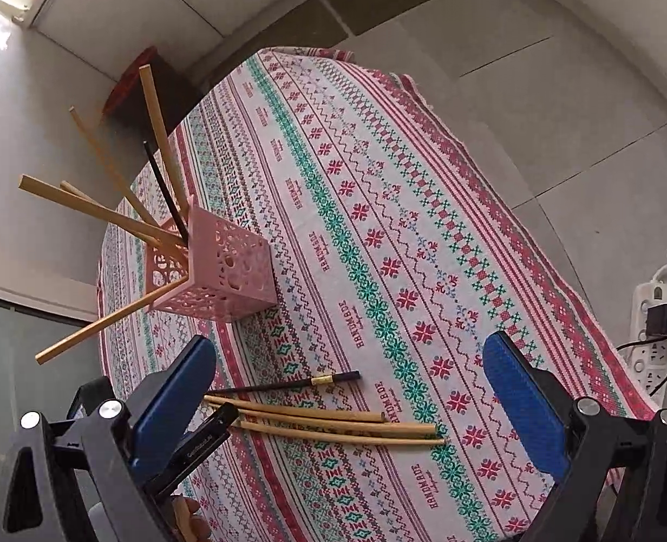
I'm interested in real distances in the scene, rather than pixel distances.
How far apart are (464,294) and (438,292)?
0.020 metres

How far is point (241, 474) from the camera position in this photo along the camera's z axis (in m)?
0.286

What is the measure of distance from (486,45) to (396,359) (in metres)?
0.675

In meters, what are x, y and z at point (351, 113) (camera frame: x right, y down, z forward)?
(0.018, -0.162, 0.317)

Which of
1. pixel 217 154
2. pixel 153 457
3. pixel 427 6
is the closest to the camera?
pixel 153 457

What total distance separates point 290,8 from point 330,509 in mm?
1286

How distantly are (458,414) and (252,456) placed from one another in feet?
0.655

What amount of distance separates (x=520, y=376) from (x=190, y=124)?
0.540 metres

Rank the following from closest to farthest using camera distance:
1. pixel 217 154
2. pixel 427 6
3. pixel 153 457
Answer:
pixel 153 457 → pixel 217 154 → pixel 427 6

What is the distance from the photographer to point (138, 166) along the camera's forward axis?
91.1 cm

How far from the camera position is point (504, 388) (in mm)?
90

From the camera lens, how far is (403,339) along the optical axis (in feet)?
0.800

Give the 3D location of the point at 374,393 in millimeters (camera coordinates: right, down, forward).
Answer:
(31, 96, 246)

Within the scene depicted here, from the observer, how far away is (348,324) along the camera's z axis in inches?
10.58

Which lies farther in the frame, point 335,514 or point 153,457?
point 335,514

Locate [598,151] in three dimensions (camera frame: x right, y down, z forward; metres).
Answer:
(0.441, -0.190, 0.397)

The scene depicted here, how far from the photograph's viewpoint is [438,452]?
210mm

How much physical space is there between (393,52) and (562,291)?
2.259 feet

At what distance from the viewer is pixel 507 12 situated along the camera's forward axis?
0.515 meters

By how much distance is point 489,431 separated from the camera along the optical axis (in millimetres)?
196

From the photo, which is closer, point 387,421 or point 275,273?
point 387,421

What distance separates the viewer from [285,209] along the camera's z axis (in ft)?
1.085

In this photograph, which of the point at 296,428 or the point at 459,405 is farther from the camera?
the point at 296,428
